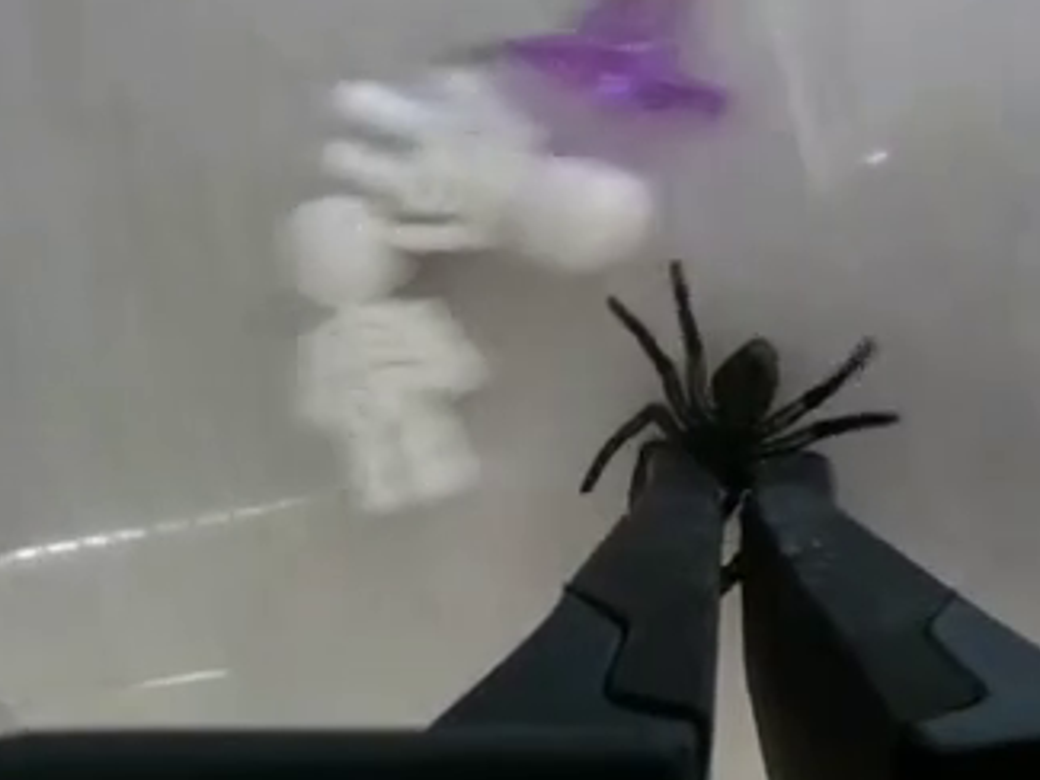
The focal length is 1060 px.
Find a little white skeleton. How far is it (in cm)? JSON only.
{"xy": [388, 359], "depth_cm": 11.4}
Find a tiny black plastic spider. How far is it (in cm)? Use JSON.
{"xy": [715, 417], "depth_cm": 11.0}
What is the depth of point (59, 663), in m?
0.14
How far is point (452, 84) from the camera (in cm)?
11.0
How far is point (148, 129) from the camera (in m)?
0.13
